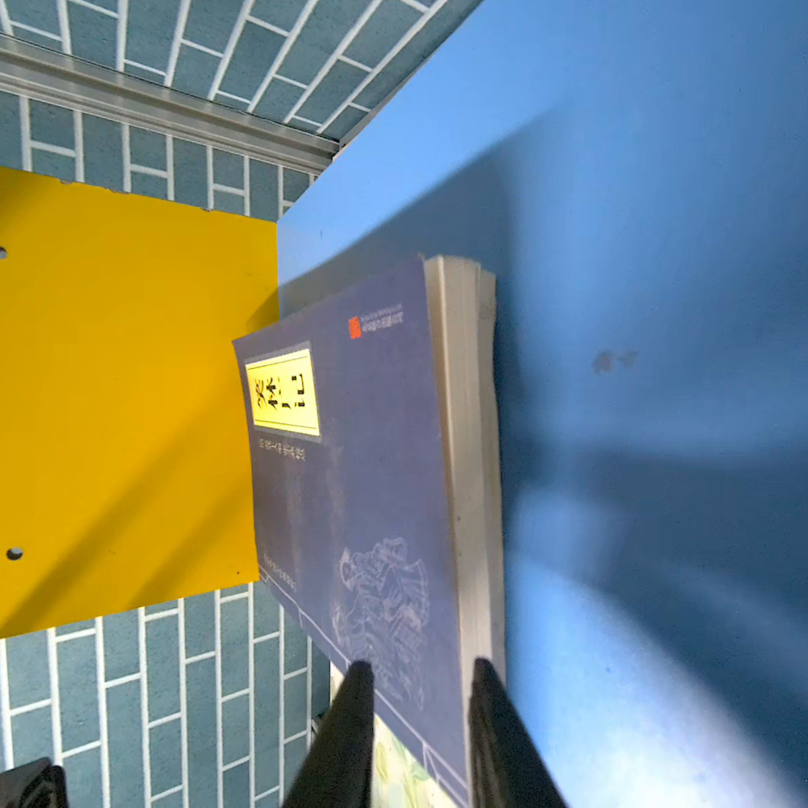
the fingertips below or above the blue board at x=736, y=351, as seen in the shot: below
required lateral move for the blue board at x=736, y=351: right
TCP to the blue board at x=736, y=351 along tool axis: 0.014 meters
